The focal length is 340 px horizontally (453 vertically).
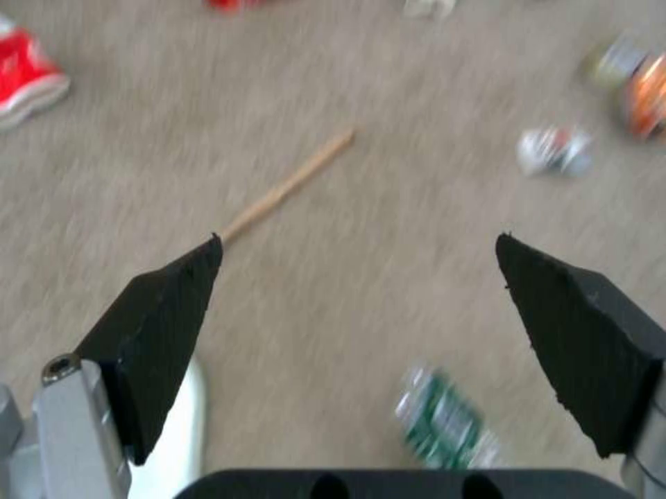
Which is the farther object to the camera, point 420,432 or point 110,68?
point 110,68

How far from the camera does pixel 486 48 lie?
1.977ft

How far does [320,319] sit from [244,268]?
0.350 feet

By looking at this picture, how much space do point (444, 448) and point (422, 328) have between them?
0.109 m

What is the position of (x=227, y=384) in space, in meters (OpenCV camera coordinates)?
(-0.114, 0.109, 0.361)

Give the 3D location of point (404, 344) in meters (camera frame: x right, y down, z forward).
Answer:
(0.082, 0.082, 0.386)

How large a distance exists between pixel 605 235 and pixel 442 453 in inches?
13.74

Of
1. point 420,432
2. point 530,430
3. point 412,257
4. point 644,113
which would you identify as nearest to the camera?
point 420,432

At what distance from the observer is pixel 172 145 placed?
19.02 inches

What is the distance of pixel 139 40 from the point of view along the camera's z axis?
567 millimetres

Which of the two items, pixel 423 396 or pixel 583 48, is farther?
pixel 583 48

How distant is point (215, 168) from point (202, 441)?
26.8 centimetres

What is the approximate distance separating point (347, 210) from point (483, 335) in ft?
0.674

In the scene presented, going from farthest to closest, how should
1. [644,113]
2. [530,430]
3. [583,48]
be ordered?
[583,48] → [644,113] → [530,430]

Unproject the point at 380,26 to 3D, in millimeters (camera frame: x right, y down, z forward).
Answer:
(87, -309, 611)

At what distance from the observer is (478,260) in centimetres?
43.3

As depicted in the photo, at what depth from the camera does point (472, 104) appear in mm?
544

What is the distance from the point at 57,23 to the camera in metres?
0.574

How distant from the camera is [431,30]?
61.5cm

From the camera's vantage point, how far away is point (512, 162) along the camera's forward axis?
1.638 feet

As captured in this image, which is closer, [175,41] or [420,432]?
[420,432]

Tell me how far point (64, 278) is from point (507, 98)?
669mm

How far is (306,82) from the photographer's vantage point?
54.4 centimetres
